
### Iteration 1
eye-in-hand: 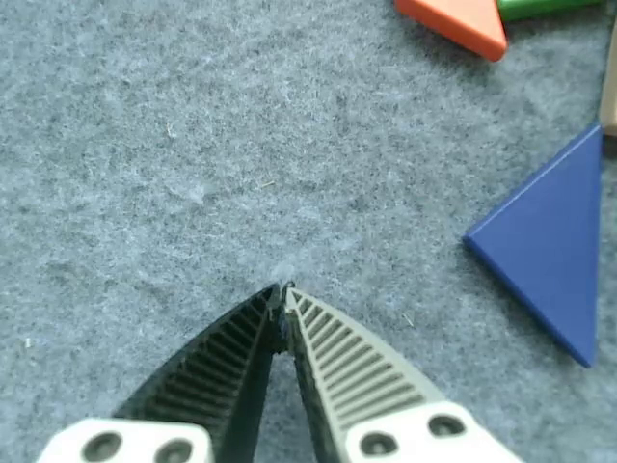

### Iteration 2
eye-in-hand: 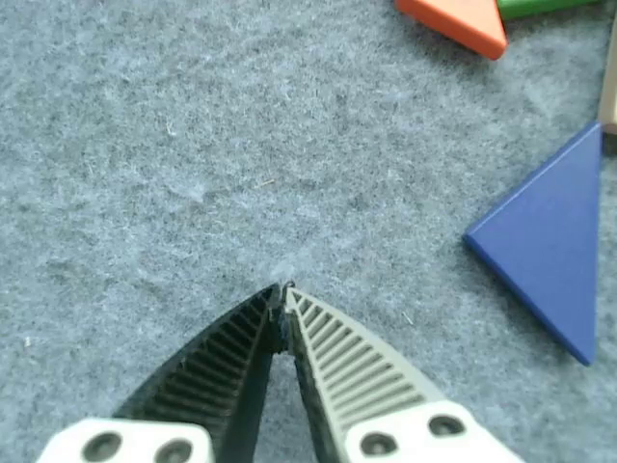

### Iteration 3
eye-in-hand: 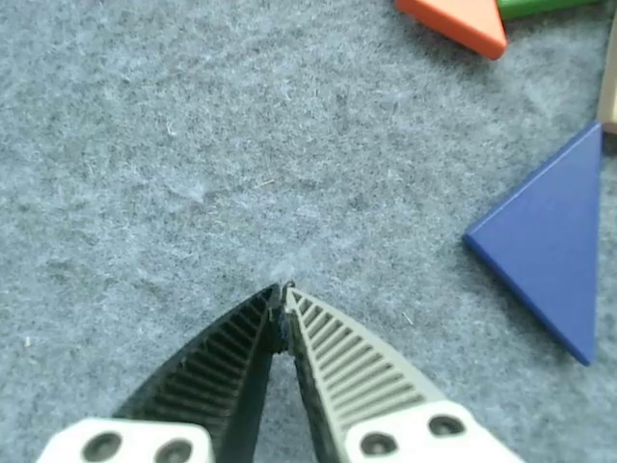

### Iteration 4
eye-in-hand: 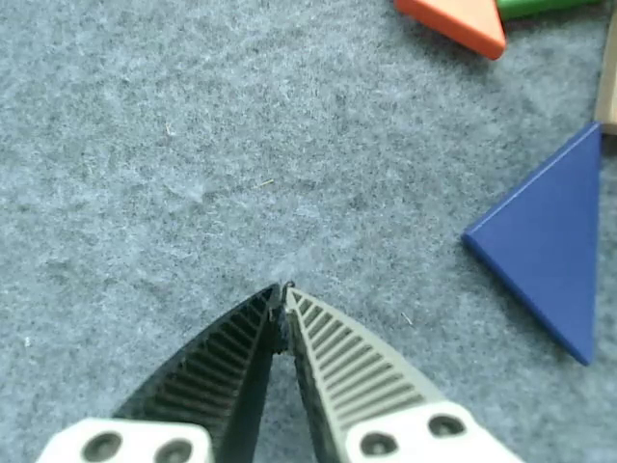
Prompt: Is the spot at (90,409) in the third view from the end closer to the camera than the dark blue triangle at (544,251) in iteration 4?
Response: no

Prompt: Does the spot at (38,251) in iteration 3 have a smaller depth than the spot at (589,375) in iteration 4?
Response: no

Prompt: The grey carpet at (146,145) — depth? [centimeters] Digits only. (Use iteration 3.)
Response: 14.1

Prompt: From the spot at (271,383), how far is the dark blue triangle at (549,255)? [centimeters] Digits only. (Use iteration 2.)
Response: 8.6

